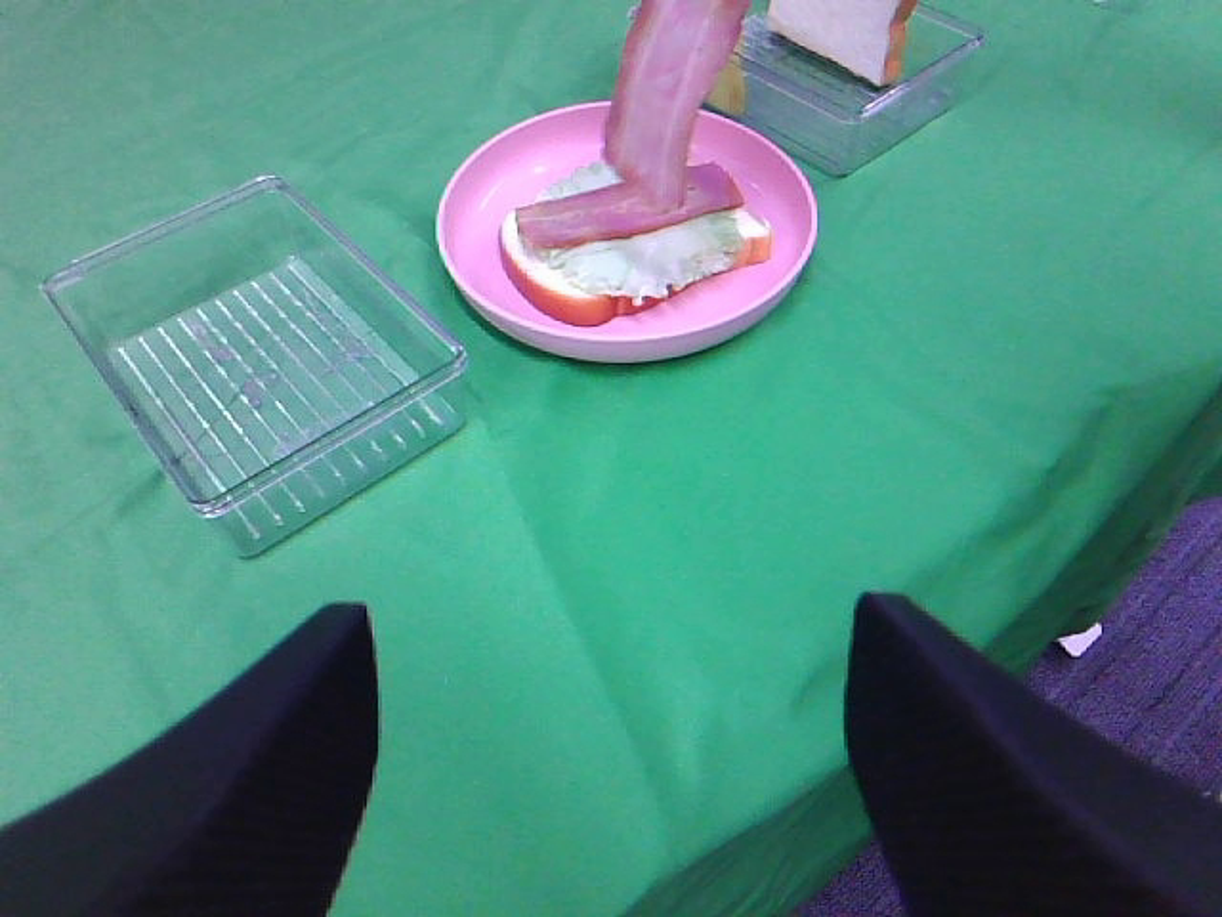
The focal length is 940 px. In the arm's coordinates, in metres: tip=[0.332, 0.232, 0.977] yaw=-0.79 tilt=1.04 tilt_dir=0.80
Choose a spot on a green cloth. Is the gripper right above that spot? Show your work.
Green cloth: pixel (669, 497)
Going straight down, the gripper lands: below the picture
Gap right in the picture: about 0.025 m
Gap up in the picture: about 0.192 m
Picture right, in the arm's axes = (cos(yaw), sin(yaw)) = (cos(-0.79), sin(-0.79)) = (0.704, -0.710)
Picture up, in the arm's axes = (-sin(yaw), cos(yaw)) = (0.710, 0.704)
Move = gap right * picture right + gap up * picture up = 0.025 * (0.704, -0.710) + 0.192 * (0.710, 0.704) = (0.154, 0.117) m
Goal = tip + move = (0.332, 0.232) + (0.154, 0.117) = (0.486, 0.349) m
Length of the move = sqrt(0.154^2 + 0.117^2) = 0.193 m
Lined up (within 0.02 m)? 0.193 >= 0.02, so no
